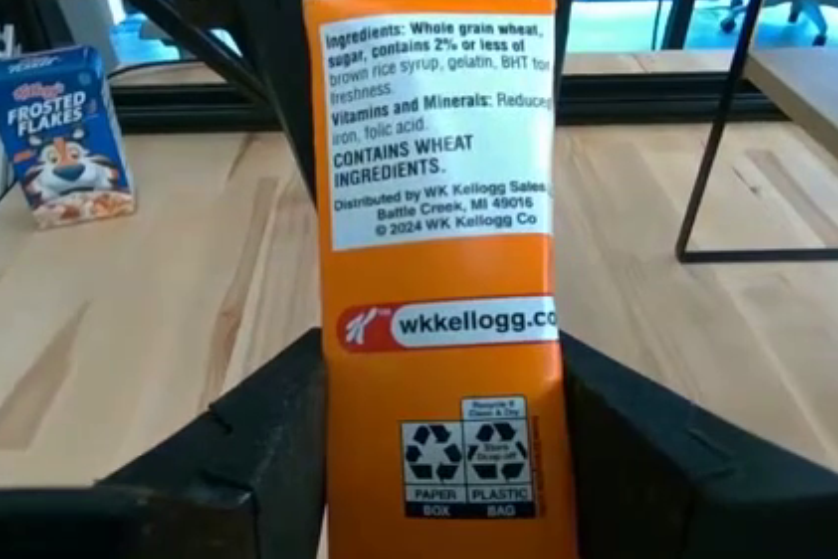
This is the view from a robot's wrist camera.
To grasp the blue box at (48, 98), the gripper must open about 78 mm.
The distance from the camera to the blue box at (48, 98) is 443 mm.
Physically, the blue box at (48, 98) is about 127 mm in length.
